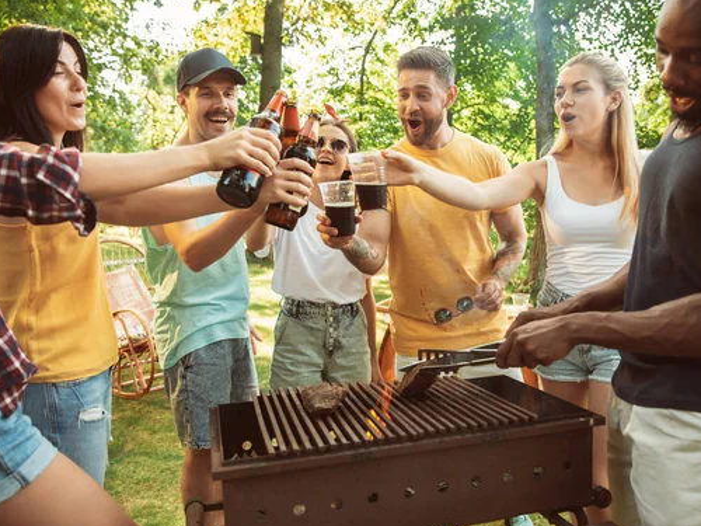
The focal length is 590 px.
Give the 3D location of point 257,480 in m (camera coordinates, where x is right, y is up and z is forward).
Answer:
(-0.26, -0.62, 1.68)

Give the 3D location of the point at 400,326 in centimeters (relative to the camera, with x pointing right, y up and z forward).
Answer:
(31, -40, 371)

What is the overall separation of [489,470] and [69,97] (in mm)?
2190

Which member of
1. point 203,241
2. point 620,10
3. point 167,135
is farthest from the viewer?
point 167,135

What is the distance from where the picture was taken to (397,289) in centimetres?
373

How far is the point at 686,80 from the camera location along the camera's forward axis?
1.73 m

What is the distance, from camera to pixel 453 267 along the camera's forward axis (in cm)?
360

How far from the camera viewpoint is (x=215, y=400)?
3.31 metres

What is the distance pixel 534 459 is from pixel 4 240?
2051mm

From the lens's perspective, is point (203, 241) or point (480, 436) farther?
point (203, 241)

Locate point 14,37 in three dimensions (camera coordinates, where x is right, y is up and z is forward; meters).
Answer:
(-1.33, 0.90, 2.40)

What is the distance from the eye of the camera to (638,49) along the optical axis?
12.5 meters

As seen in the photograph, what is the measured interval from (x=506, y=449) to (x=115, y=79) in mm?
13590

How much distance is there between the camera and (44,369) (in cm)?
231

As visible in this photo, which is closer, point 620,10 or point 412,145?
point 412,145

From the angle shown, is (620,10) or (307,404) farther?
(620,10)

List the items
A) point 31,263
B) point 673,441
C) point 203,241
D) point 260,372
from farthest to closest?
point 260,372
point 203,241
point 31,263
point 673,441

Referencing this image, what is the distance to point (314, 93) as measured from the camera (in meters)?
22.8

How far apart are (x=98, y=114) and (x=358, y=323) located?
1142 cm

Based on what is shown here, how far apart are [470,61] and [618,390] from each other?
13058 millimetres

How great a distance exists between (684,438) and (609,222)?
1636mm

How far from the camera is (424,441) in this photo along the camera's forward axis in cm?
180

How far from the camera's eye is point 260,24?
54.6 ft
